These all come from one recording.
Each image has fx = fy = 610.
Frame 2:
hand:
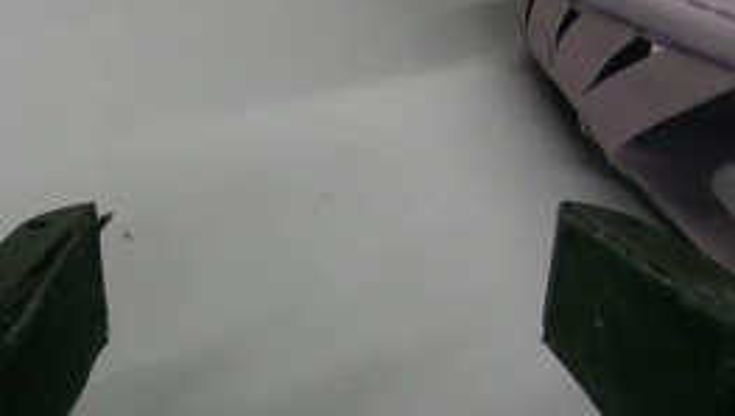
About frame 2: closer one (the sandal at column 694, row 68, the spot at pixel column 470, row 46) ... the sandal at column 694, row 68
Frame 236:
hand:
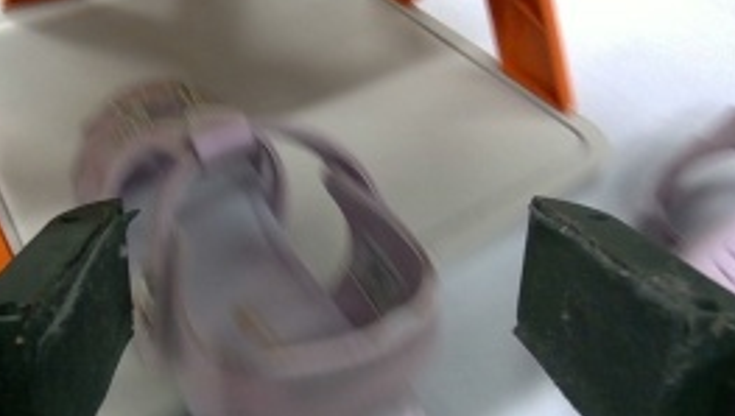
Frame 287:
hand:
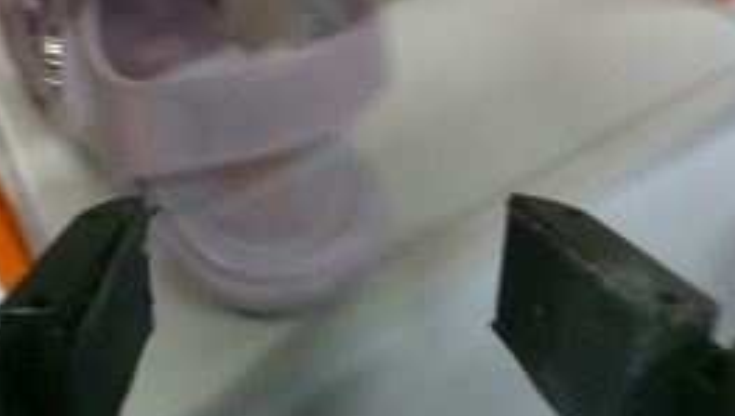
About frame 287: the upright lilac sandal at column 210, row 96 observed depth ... 10.9 cm
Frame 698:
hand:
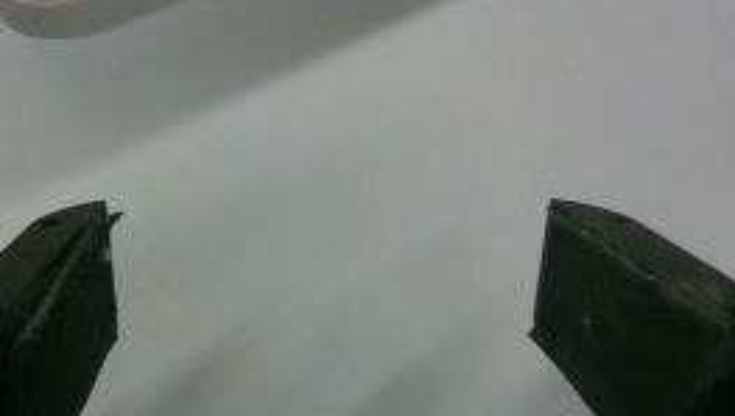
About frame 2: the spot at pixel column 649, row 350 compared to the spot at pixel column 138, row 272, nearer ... the spot at pixel column 649, row 350
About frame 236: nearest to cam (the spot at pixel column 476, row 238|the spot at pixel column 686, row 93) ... the spot at pixel column 476, row 238
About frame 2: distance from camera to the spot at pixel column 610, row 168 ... 18.2 cm
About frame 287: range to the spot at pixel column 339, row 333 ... 14.3 cm
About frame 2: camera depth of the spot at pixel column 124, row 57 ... 16.4 cm
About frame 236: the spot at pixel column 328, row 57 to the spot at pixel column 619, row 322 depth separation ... 22.1 cm
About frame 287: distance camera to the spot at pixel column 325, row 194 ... 14.5 cm
